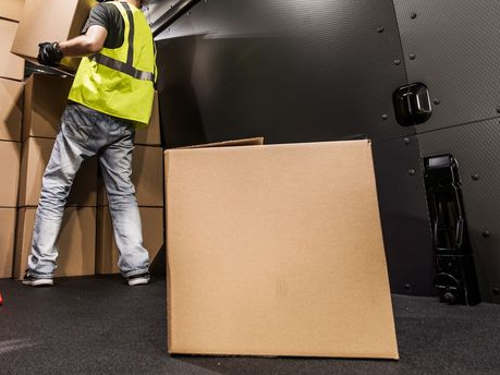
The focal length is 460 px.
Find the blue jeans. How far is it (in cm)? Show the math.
Pixel: (117, 181)
Edge pixels: (51, 275), (95, 111)
Span in pixels = √((95 - 51)² + (275 - 111)²) = 170 px
Physical span ≈ 93.4 cm
Distance = focal length × physical span / span in pixels = 460 × 93.4 / 170 = 252.7 cm
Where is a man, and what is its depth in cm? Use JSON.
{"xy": [100, 125], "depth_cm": 256.3}
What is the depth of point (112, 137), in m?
2.615
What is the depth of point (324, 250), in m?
1.197
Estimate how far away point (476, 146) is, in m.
1.776
